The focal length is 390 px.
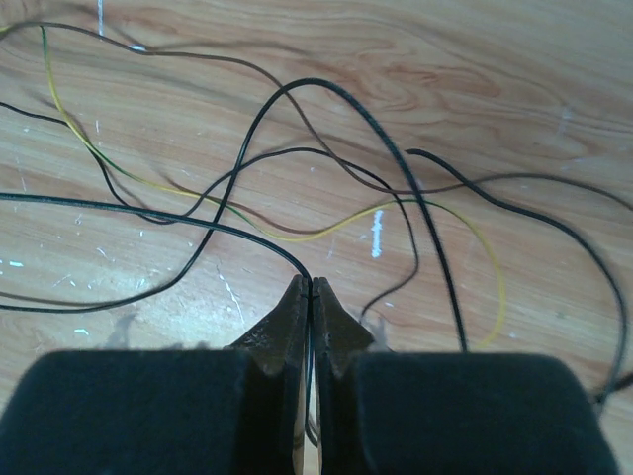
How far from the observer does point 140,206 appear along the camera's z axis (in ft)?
0.710

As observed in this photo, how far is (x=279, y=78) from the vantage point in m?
0.191

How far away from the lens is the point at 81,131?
0.209 meters

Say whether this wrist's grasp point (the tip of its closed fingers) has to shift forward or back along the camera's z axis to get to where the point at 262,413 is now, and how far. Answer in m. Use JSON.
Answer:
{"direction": "back", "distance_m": 0.105}

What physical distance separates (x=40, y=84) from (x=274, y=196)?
0.461 feet

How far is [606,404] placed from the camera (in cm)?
21.3

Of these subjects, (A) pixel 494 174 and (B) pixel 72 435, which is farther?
(A) pixel 494 174

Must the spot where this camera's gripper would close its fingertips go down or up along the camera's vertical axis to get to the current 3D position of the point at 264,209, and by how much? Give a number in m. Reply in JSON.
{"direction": "up", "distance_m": 0.033}

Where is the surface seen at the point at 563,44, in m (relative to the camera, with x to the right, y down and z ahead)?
(0.113, -0.087, 0.173)

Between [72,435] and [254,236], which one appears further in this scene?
[254,236]

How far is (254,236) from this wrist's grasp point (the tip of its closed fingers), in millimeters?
71

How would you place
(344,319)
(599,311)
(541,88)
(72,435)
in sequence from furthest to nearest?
(599,311), (541,88), (344,319), (72,435)

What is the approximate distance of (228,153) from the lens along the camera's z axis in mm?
203

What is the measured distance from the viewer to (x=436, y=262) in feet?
0.672

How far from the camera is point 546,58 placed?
17.5cm

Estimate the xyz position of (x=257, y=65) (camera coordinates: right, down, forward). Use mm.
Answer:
(-28, -84, 190)

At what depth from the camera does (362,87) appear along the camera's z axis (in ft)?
0.614

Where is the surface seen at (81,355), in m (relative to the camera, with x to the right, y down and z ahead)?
(-0.021, 0.011, 0.034)

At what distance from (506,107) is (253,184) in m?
0.131

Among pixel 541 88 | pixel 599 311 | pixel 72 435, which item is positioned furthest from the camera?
pixel 599 311

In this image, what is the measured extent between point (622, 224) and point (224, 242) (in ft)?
0.675

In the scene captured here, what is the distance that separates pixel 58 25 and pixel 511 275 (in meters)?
0.269

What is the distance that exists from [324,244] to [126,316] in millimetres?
132

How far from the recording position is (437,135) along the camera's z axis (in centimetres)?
18.9

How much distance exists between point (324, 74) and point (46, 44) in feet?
0.483

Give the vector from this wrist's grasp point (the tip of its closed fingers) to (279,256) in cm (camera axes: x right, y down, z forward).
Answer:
(-1.3, -0.7, 6.5)
